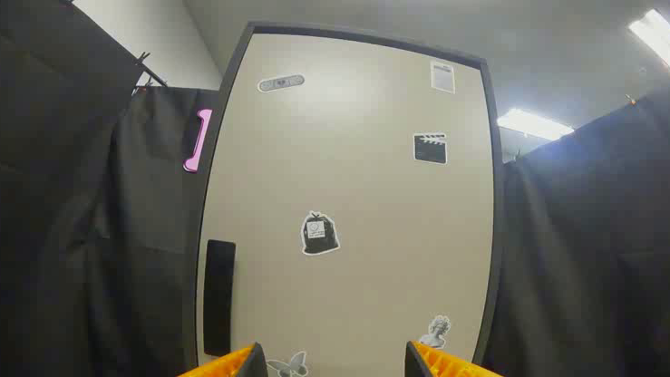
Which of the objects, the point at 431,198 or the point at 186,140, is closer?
the point at 431,198

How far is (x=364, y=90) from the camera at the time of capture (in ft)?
1.201

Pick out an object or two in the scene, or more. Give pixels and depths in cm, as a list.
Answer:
- cabinet [348,246]: 31.0 cm

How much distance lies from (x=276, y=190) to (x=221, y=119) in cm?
12.6

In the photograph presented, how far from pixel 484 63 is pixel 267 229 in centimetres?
44.5

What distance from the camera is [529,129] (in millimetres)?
2483

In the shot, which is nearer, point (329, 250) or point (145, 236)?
point (329, 250)

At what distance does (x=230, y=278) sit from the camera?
273mm

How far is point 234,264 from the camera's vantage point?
0.290 m

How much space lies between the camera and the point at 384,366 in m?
0.276

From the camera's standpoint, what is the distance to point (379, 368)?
275 mm

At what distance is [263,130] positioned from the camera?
0.335 metres

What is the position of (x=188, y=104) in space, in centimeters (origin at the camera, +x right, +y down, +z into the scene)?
(-72.6, -49.8, 130.8)

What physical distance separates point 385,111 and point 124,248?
1.007 m

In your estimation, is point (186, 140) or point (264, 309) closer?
point (264, 309)

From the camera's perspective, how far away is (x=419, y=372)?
109 mm

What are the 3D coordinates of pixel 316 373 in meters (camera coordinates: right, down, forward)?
(-0.022, 0.232, 0.267)

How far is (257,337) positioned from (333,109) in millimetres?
313
